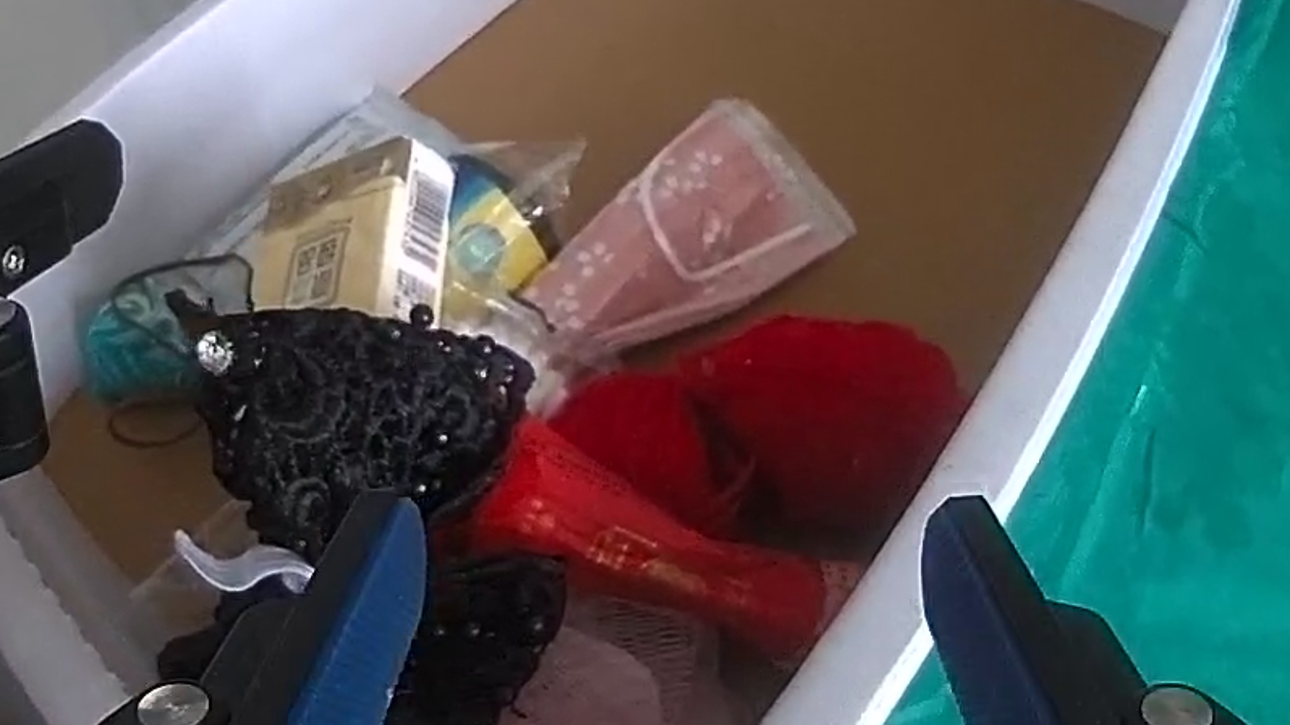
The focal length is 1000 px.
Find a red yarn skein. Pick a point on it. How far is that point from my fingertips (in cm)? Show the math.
Where the fingertips would meet: pixel (671, 528), depth ≈ 12.9 cm
Red yarn skein: pixel (842, 411), depth ≈ 23.5 cm
Ahead = object depth - fingertip depth = 23.5 - 12.9 = 10.6 cm
Right of the fingertips ≈ 4.2 cm
Down from the fingertips ≈ 0.1 cm
Distance = sqrt(ahead^2 + right^2 + down^2) = sqrt(10.6^2 + 4.2^2 + 0.1^2) = 11.4 cm
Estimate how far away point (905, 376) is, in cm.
23.9
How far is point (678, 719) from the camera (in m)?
0.193
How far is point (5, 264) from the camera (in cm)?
11.9
